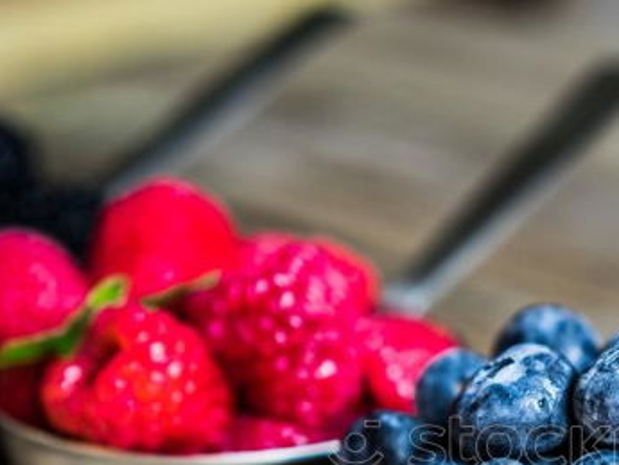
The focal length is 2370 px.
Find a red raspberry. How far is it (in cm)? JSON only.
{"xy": [140, 386], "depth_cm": 32.1}
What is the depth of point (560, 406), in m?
0.295
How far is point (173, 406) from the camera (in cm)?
32.3
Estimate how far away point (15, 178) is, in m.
0.378
